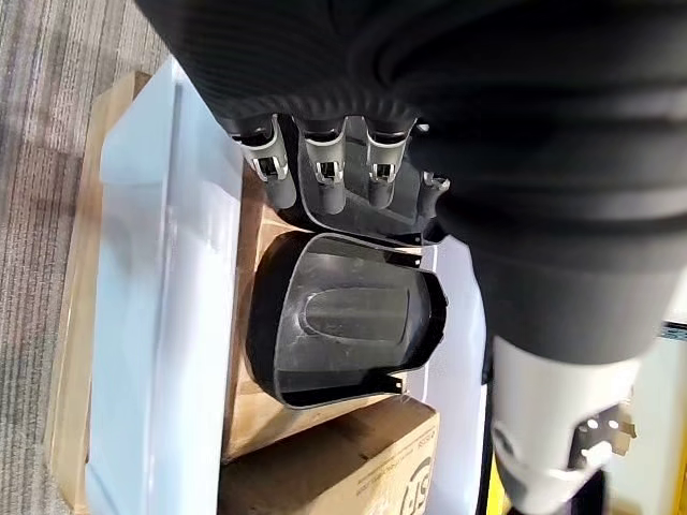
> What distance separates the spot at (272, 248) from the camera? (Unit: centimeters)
Approximately 28.2 centimetres.
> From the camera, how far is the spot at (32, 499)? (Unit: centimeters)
Approximately 52.3 centimetres.
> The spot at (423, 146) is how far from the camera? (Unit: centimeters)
Approximately 6.8 centimetres.
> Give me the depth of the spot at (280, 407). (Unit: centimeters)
Approximately 29.5 centimetres.
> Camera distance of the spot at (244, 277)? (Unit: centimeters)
Approximately 27.8 centimetres.
